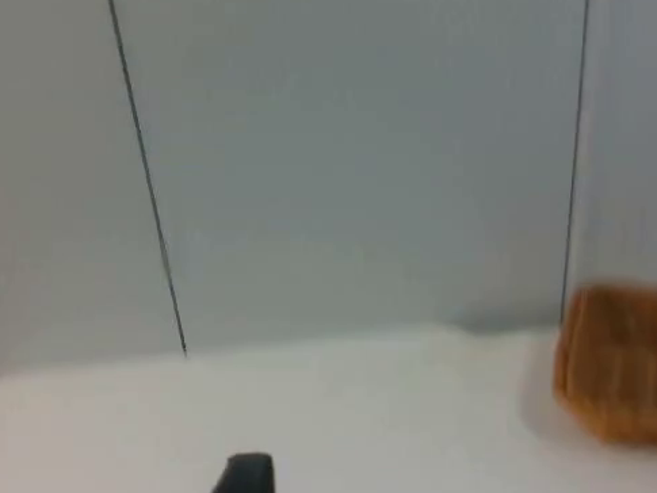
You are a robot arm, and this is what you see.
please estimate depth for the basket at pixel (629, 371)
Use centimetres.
78.2 centimetres.
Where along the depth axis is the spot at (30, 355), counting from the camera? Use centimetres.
83.2 centimetres.
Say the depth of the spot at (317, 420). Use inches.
29.7 inches.
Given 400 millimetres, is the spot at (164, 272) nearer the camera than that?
No.
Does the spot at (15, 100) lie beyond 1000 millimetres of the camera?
No.
